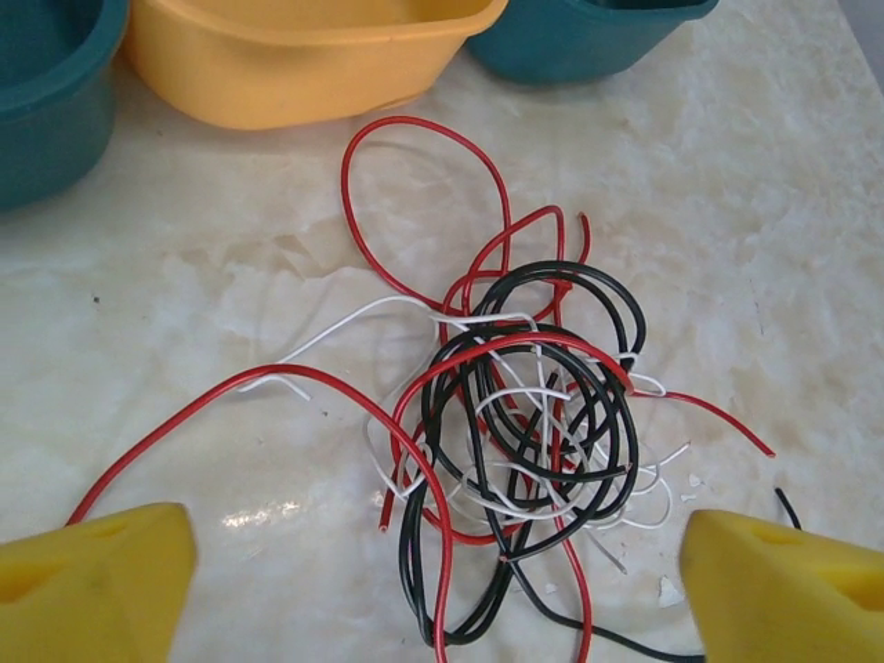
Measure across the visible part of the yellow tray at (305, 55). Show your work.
Physical size ≈ 12.4 cm
Edges: (131, 65), (446, 65)
Size in the image = 446 − 131 = 315 px
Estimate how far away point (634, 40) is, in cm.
28.7
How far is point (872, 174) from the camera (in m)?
0.463
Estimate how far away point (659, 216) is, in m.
0.325
